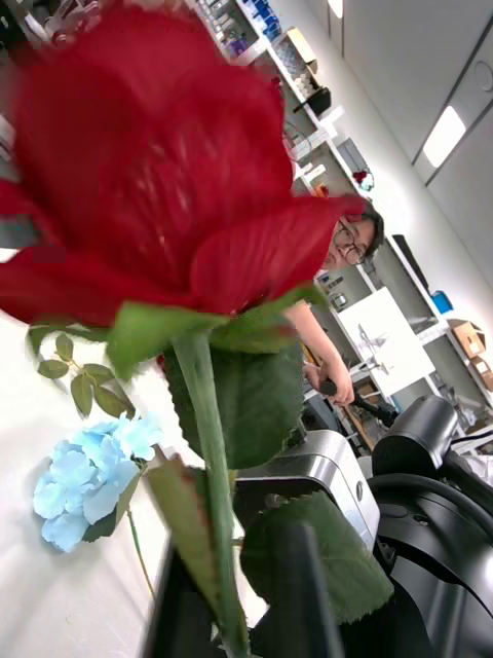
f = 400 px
How far apart are the point at (x=411, y=424) and the point at (x=420, y=389) in real space, point to point?

About 550 centimeters.

What distance is the point at (x=117, y=564) from the camera at?

About 45 centimeters.

The point at (x=316, y=153) — depth?

About 553 centimeters.

quick check: the point at (x=420, y=389) or the point at (x=410, y=365) closer to cam?

The point at (x=410, y=365).

Looking at this photo, what's the depth of the point at (x=411, y=424)?

About 24 centimeters.

